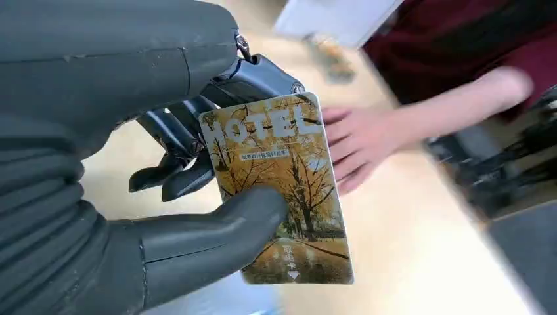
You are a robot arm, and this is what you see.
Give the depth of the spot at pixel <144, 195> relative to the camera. Approx. 7.6in
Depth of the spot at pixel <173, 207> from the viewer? Approx. 7.7in
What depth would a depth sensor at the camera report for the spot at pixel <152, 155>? Approx. 8.4in
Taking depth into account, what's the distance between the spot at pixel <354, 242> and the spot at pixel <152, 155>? Approx. 7.6in
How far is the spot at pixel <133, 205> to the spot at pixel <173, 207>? Approx. 1.0in
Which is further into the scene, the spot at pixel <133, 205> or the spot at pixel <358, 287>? The spot at pixel <358, 287>
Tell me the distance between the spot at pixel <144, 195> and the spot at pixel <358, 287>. Approx. 7.4in
